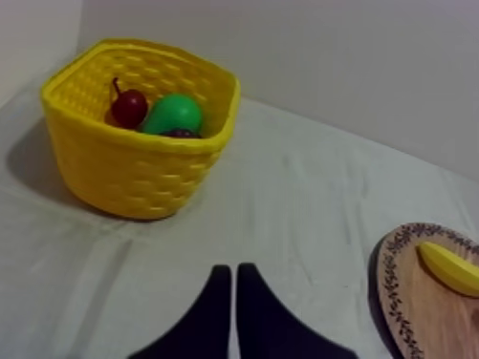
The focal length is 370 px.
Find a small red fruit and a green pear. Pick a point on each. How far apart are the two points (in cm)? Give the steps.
Small red fruit: at (130, 108), depth ≈ 43.9 cm
Green pear: at (175, 113), depth ≈ 41.7 cm
Offset across the image ≈ 6.1 cm
Depth offset = 43.9 - 41.7 = 2.2 cm
Distance = sqrt(offset across the image^2 + depth offset^2) = sqrt(6.1^2 + 2.2^2) = 6.5 cm
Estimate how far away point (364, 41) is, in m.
0.574
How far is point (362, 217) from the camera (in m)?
0.459
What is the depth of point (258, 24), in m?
0.584
